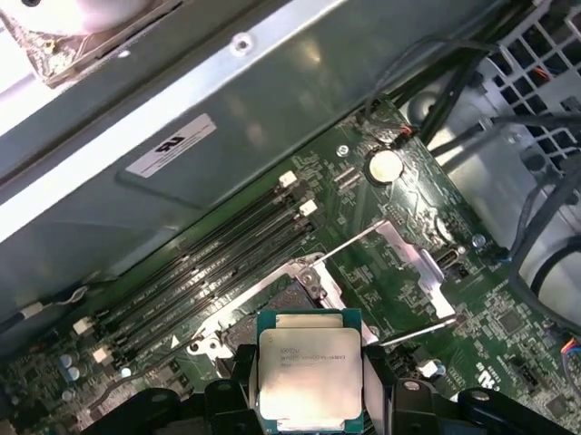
[INFO] depth order the cpu cover seen at (415, 259) vs the spot at pixel (62, 181) - farther: the cpu cover seen at (415, 259)
[INFO] camera range to the spot at pixel (297, 81): 13.0 cm
[INFO] the spot at pixel (106, 367) depth (from camera): 20.6 cm
[INFO] sensor-to-spot at pixel (381, 386) distance: 11.9 cm
